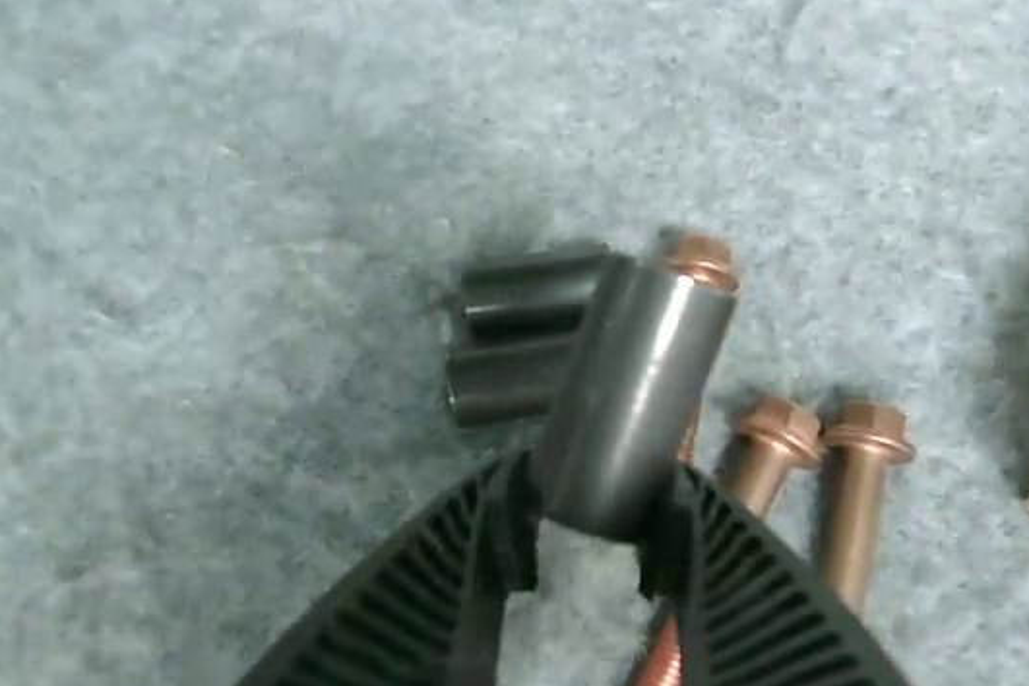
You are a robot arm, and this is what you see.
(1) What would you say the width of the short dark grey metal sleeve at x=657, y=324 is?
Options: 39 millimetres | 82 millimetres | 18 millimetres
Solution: 18 millimetres
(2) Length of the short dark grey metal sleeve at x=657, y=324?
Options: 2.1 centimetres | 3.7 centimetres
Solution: 3.7 centimetres
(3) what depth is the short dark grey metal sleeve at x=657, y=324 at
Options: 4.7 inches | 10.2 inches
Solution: 4.7 inches
